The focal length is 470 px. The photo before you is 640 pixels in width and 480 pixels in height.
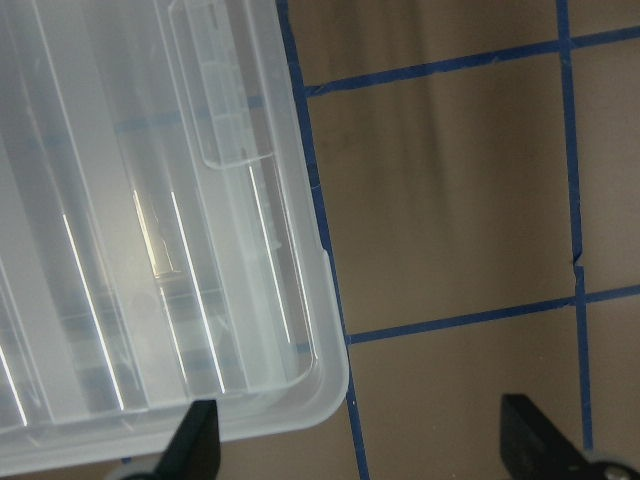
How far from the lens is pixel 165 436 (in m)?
0.302

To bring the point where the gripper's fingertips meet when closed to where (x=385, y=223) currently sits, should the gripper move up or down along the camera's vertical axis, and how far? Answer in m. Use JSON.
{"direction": "up", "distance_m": 0.073}

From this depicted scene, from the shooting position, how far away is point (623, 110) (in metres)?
0.420

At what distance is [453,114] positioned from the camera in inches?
16.54

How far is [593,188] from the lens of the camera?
43.5 cm

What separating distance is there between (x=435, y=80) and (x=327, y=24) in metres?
0.107

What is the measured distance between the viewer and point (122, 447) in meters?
0.297

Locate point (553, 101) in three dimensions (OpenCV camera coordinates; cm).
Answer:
(20.8, -12.5, 41.8)

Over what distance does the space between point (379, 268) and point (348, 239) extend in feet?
0.137

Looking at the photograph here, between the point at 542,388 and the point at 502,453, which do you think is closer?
the point at 502,453

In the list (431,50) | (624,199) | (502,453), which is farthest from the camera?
(624,199)

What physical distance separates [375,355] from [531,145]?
249mm

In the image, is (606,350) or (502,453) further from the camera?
(606,350)

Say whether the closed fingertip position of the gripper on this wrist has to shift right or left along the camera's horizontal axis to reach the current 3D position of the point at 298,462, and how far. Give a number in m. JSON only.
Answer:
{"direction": "left", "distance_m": 0.037}

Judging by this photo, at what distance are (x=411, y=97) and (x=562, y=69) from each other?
0.136 m

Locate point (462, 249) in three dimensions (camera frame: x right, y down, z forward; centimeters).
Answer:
(13.5, 0.9, 44.6)

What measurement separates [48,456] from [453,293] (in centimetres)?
35.3

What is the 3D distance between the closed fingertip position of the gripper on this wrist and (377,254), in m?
0.293

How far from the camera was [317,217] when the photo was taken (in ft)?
1.442

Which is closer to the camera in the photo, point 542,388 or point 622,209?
point 622,209

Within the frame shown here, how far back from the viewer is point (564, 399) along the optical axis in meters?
0.481

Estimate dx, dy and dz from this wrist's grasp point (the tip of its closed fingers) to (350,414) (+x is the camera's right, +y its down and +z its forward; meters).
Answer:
(0.018, 0.124, 0.323)

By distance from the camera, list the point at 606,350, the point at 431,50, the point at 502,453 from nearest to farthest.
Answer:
1. the point at 502,453
2. the point at 431,50
3. the point at 606,350

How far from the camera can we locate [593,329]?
18.28 inches

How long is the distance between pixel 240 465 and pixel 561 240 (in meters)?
0.400

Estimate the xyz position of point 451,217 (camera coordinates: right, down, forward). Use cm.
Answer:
(12.2, -2.1, 44.0)

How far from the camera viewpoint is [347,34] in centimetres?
40.5
